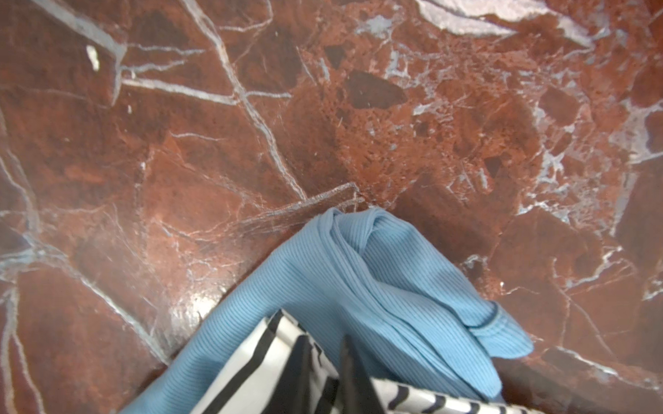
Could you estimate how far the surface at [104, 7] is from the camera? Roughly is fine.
Maybe 4 in.
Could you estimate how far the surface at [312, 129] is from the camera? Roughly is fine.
Maybe 4 in.
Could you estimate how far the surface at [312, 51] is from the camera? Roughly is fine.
Maybe 4 in.
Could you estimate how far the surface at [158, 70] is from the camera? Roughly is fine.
Maybe 4 in.
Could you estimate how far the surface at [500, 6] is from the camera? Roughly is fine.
Maybe 4 in.
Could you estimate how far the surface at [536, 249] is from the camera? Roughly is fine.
Maybe 5 in.
